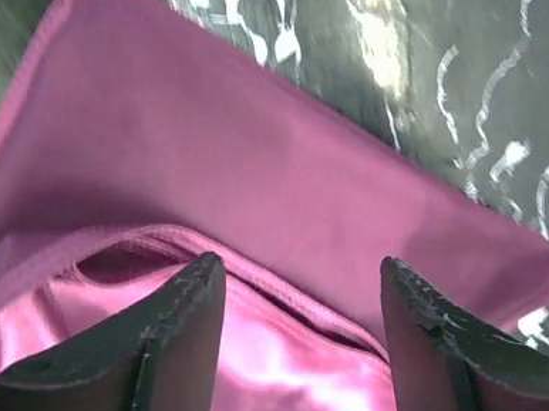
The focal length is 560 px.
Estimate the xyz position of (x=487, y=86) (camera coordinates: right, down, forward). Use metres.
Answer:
(0.091, -0.051, 0.229)

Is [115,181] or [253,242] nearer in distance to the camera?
[115,181]

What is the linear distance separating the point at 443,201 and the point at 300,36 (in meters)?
0.100

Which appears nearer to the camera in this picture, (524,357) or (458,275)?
(524,357)

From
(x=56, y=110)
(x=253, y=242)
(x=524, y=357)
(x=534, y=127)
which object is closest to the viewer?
(x=524, y=357)

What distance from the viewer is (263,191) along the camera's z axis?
0.690ft

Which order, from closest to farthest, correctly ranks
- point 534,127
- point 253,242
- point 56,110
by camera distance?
point 56,110 → point 253,242 → point 534,127

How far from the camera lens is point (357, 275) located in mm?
243

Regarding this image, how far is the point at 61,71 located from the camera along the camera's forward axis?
0.555 ft

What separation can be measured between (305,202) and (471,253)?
3.61 inches

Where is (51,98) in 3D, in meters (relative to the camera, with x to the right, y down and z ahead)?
(-0.067, -0.032, 0.171)

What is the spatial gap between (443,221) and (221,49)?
0.414 ft

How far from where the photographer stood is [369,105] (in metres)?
0.214

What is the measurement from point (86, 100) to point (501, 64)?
16.5 cm

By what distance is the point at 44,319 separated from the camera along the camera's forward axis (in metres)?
0.178

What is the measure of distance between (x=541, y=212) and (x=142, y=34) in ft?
0.689

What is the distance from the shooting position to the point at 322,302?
0.242 m

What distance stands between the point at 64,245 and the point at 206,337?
73mm

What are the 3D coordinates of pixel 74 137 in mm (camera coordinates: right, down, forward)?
(-63, -22, 179)

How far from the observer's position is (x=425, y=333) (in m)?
0.094

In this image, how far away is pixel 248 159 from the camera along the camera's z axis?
7.98 inches

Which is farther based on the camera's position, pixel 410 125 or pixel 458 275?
pixel 458 275

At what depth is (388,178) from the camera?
0.228 metres
